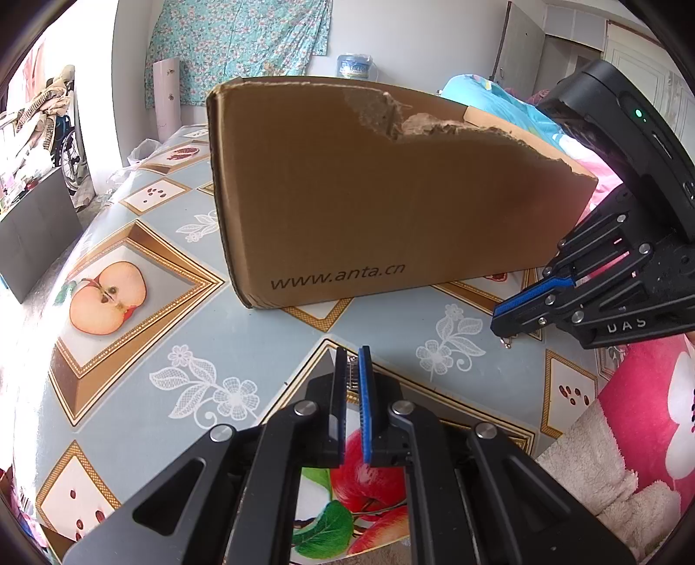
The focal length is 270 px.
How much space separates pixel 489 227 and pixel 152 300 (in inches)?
8.25

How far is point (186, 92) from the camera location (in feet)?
3.92

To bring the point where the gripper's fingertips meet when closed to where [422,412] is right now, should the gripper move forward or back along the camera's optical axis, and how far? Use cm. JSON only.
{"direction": "back", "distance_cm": 6.0}

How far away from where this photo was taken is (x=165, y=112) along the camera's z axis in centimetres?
109.9

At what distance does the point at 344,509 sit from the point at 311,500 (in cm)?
1.3

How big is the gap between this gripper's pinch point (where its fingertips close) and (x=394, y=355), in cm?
2.5

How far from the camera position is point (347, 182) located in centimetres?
9.7

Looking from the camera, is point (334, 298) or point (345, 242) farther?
point (334, 298)

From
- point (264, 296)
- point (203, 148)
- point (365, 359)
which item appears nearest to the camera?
point (365, 359)

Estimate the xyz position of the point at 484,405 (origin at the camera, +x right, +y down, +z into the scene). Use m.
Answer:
(0.071, 0.058, 0.117)

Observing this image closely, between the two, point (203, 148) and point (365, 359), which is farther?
point (203, 148)

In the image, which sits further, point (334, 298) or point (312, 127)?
point (334, 298)

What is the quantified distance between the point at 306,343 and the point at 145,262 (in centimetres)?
13.1

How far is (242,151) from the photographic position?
75mm

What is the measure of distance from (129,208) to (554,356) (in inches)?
15.16

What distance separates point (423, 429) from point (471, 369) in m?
0.09

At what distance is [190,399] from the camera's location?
0.10 metres

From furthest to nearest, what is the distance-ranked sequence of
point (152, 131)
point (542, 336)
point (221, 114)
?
point (152, 131) → point (542, 336) → point (221, 114)

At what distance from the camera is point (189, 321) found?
0.418 ft

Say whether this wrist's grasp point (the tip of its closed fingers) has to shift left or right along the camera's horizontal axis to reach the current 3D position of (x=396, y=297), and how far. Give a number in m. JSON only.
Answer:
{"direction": "right", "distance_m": 0.030}

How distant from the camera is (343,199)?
103 mm

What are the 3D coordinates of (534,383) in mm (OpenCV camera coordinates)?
(115, 55, 128)

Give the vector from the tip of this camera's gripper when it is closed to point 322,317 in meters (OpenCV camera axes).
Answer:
(-0.013, -0.022, 0.013)

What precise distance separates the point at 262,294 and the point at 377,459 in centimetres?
9.5

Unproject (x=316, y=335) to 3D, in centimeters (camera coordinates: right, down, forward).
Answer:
(-1.6, 2.2, 13.5)

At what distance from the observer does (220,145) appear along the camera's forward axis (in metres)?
0.07

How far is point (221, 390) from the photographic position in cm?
10.7
